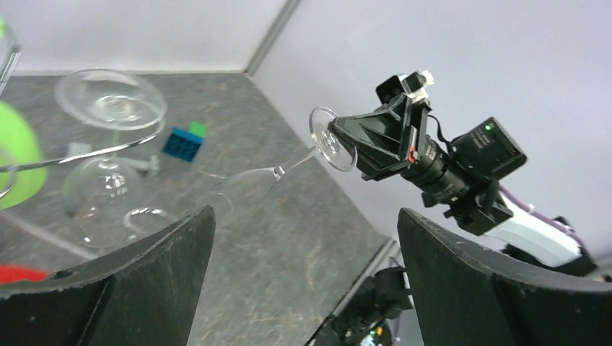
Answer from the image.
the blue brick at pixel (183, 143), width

6.0 cm.

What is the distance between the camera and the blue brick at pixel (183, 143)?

63.1 cm.

